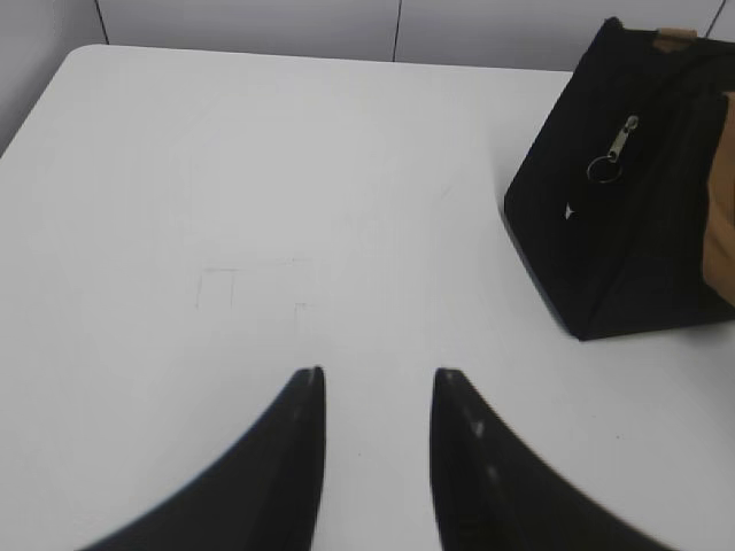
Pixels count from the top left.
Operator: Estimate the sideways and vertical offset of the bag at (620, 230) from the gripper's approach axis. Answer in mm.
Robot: Move the gripper 158 mm right and 38 mm down.
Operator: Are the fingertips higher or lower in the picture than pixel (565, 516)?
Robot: The fingertips are higher in the picture.
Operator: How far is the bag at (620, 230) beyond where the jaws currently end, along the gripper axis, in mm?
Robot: I'd say 250 mm.
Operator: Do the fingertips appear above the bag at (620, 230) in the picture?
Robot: No.
